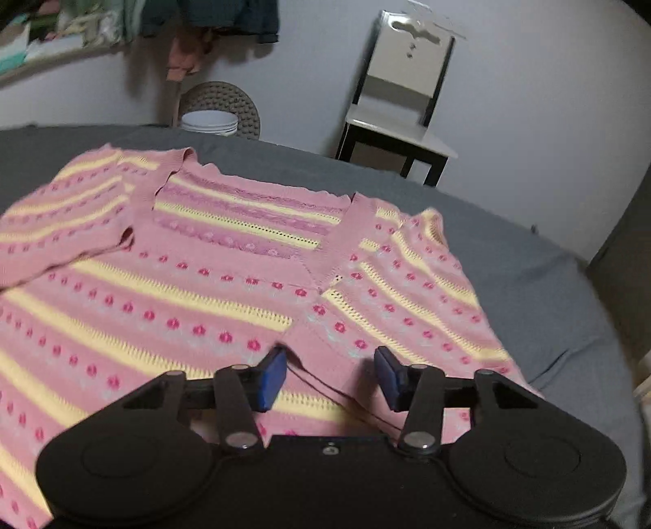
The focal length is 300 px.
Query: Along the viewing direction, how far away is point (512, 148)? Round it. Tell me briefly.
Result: 131 centimetres, roughly.
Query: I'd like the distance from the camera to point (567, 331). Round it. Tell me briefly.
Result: About 27 centimetres.
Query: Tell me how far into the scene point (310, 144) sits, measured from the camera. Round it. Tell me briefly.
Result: That's 143 centimetres.
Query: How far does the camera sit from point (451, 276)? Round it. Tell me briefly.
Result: Roughly 24 centimetres from the viewpoint.
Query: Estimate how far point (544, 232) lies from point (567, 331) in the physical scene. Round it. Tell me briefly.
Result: About 184 centimetres.
